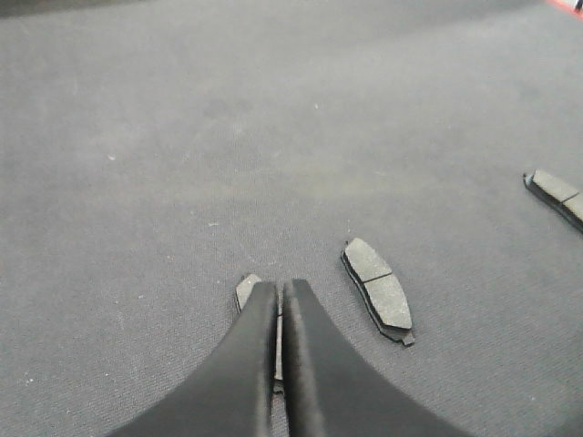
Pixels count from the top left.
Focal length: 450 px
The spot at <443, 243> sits 46.3cm from the camera.
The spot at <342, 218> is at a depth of 48.1cm.
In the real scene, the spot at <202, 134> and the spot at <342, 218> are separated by 21.6cm, point to point.
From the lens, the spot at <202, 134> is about 57.3cm away.
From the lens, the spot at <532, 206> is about 50.6cm away.
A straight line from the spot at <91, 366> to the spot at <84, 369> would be 0.5cm long.
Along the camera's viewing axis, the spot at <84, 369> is 36.0cm out.
